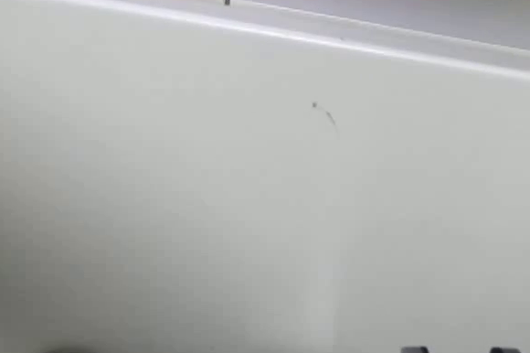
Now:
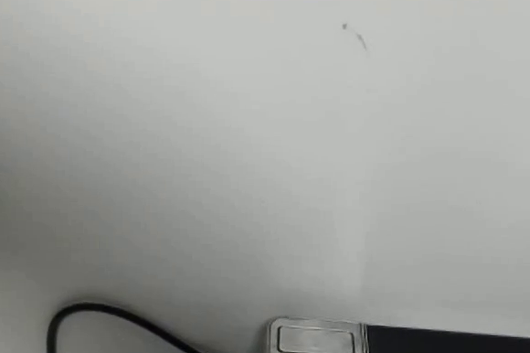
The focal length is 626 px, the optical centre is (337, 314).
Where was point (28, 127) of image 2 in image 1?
[17, 191]
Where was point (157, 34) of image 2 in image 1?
[140, 110]
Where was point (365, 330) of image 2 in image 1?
out of view
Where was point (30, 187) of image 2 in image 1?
[16, 245]
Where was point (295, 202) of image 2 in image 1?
[268, 262]
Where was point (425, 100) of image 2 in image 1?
[388, 171]
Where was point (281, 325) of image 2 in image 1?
out of view
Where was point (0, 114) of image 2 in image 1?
out of view
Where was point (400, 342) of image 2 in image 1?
out of view
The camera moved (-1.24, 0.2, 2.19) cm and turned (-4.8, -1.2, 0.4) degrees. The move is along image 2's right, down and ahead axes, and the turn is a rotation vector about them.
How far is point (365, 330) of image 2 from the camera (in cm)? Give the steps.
Same point in image 1: out of view, so can't triangulate
Depth by eye ~ 50.9 cm
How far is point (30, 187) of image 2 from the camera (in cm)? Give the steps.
Same point in image 1: (16, 245)
Lens distortion: small
Corrected for the turn = (16, 245) rotated by (4.8, 1.2, -0.4) degrees = (28, 195)
Parallax in y = 195 - 187 = 8 px, too small to triangulate
Depth by eye ~ 41.9 cm
